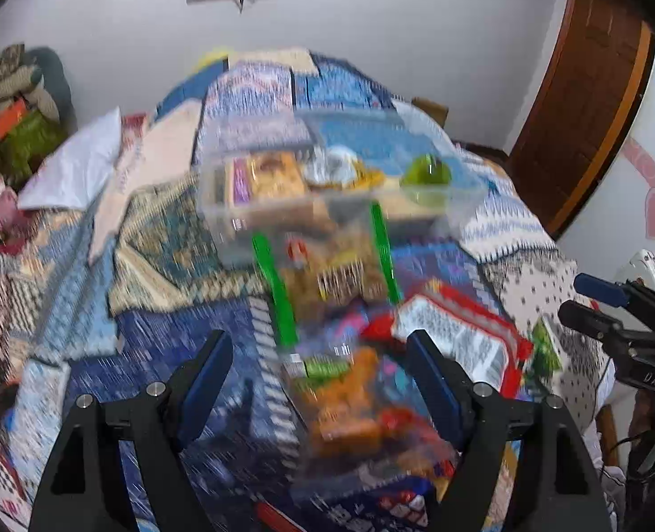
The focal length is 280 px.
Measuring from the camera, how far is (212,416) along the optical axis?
0.480ft

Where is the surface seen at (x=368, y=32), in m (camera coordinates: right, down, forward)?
(0.217, -1.176, 1.005)

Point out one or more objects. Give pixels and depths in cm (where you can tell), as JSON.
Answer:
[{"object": "blue printed packet", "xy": [365, 518]}, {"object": "clear plastic bin", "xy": [320, 183]}, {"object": "red-bordered packet", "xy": [459, 335], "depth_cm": 15.9}, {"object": "patchwork bedspread", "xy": [164, 250], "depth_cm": 23.1}, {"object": "yellow-and-purple box", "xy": [271, 181], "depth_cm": 21.5}]

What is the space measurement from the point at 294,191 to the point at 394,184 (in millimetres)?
105

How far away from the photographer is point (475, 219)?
0.310 meters

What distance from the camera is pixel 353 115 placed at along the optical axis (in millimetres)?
440

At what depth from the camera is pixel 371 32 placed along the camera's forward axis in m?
1.005

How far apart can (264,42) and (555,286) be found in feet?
4.680

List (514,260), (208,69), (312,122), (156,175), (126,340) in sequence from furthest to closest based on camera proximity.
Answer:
(208,69), (312,122), (156,175), (514,260), (126,340)

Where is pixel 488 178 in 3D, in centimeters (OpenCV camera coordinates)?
(26.1, -14.0, 37.3)

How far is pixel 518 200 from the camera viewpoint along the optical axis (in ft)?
1.223

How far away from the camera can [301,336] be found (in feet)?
0.625

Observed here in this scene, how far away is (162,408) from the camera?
6.0cm

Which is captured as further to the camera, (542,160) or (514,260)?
(542,160)

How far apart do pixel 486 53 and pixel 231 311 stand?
1952mm

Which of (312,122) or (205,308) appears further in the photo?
(312,122)

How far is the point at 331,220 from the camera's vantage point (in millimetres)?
210

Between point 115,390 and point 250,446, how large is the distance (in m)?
0.118
